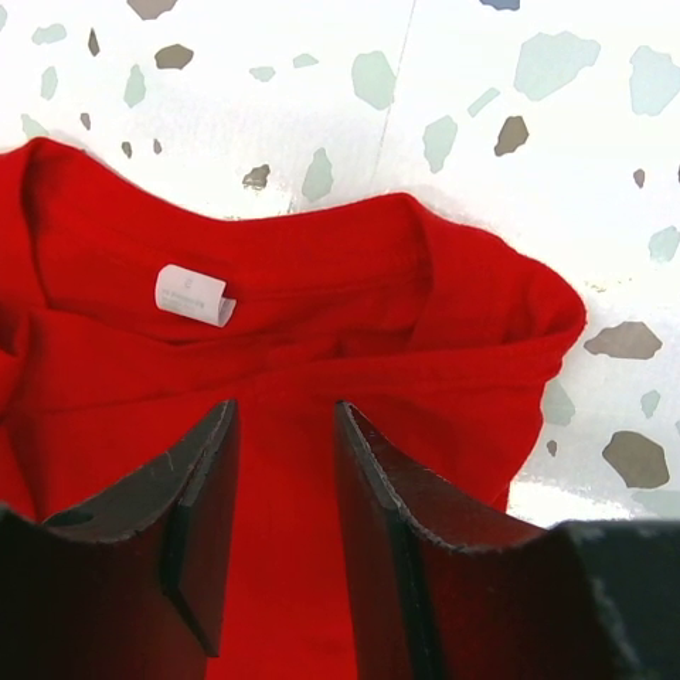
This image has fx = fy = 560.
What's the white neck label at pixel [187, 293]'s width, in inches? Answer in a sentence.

The span of the white neck label at pixel [187, 293] from edge to edge is 0.6in.

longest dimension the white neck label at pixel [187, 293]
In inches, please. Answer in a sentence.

Judging from the image, the white neck label at pixel [187, 293] is about 1.1in long.

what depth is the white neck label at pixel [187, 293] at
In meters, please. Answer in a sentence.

The depth of the white neck label at pixel [187, 293] is 0.183m.

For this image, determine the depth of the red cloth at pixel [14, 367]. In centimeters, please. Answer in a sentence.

Relative to the camera, the red cloth at pixel [14, 367] sits at a depth of 19.8cm.

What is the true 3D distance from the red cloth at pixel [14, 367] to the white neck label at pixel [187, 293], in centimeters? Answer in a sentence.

The direct distance between the red cloth at pixel [14, 367] and the white neck label at pixel [187, 293] works out to 7.1cm.

